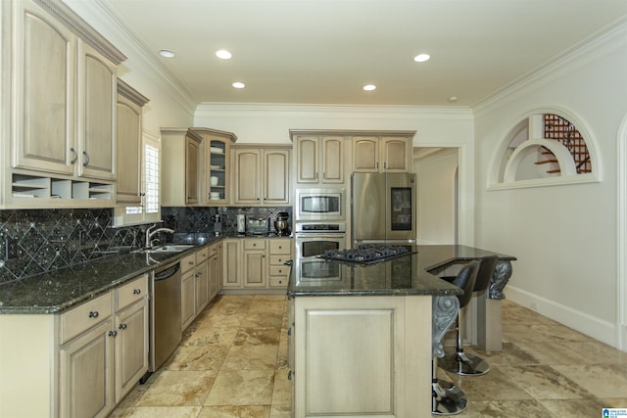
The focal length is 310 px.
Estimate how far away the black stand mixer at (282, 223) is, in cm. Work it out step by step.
Edges: (281, 211), (282, 236)
Actual span ≈ 37.9 cm
Span in the image = sqrt((282 - 281)^2 + (236 - 211)^2) = 25 px
Depth = focal length * actual span / span in the image = 310 * 37.9 / 25 = 470.0 cm
